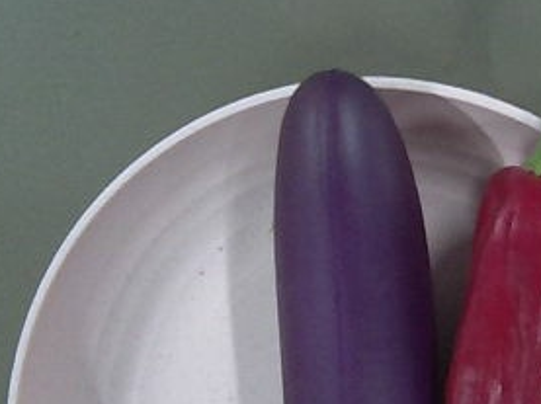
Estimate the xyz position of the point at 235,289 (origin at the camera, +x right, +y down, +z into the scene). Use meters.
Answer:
(-0.010, 0.026, 0.271)

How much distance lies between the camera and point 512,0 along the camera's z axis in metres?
0.255

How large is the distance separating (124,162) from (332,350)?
102 mm

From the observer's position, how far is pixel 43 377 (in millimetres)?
267

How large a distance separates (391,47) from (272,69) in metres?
0.036

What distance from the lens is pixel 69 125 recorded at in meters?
0.290

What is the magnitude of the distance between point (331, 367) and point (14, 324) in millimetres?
120

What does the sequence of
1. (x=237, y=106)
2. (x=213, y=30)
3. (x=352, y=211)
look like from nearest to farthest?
1. (x=352, y=211)
2. (x=237, y=106)
3. (x=213, y=30)

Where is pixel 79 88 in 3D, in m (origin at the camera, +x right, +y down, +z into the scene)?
(-0.057, -0.034, 0.290)

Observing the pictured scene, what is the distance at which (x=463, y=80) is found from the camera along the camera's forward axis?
0.258 m

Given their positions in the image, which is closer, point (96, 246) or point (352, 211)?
point (352, 211)

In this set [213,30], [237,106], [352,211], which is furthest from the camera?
[213,30]

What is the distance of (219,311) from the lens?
0.272 metres

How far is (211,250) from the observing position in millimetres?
271

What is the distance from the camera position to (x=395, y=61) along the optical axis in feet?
0.865

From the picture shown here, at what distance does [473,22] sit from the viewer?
258 mm

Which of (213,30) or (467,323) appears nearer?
(467,323)

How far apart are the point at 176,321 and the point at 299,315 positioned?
0.063 m

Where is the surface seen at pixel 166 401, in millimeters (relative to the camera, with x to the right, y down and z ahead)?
(-30, 59, 276)

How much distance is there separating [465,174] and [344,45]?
5.3 cm

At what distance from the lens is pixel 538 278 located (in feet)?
0.692

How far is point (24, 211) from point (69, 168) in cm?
2.0

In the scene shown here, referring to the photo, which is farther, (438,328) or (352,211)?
(438,328)
